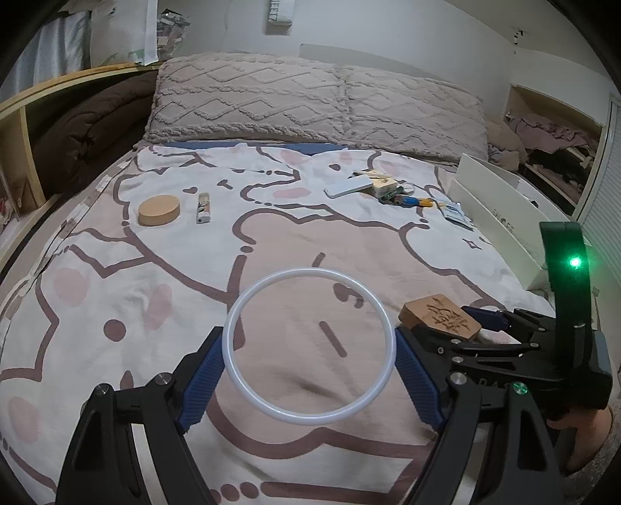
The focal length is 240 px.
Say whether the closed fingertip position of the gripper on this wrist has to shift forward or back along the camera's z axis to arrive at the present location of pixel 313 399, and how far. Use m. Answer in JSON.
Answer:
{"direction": "forward", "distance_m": 0.021}

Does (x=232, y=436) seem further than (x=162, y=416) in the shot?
Yes

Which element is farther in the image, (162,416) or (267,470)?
(267,470)

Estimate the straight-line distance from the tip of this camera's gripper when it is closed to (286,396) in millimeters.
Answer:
63

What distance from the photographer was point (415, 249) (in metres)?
0.294

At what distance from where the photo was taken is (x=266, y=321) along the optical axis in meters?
0.198

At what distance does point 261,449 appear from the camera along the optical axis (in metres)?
0.120

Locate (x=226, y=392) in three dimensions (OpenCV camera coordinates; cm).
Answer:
(-5.9, 9.0, 14.7)

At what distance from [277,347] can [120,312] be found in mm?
154

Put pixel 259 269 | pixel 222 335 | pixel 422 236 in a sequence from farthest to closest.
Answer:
pixel 422 236 → pixel 259 269 → pixel 222 335

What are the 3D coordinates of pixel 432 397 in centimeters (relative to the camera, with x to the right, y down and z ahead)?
(4.1, 4.4, 6.3)

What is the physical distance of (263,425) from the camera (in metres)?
0.133

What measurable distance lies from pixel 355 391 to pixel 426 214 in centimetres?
33.4

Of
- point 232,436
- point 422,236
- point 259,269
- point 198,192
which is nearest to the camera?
point 232,436

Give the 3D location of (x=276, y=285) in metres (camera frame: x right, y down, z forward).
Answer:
(-0.030, 0.018, 0.230)

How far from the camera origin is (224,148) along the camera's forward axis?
476mm

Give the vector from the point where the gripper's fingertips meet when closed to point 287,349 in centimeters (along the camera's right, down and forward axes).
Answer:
(-1.7, 3.1, 5.0)

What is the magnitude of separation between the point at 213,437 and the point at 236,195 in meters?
0.338

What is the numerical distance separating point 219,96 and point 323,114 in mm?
334

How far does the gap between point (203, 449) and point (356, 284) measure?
0.489ft

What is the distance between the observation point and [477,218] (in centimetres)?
39.2

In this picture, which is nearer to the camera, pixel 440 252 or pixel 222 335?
pixel 222 335

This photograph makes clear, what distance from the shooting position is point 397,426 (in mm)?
135

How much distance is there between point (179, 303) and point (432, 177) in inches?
22.85

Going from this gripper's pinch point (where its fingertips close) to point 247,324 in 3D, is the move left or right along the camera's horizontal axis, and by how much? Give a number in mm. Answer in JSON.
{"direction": "left", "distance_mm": 52}

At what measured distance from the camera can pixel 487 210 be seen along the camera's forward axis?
0.355m

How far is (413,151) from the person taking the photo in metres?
0.700
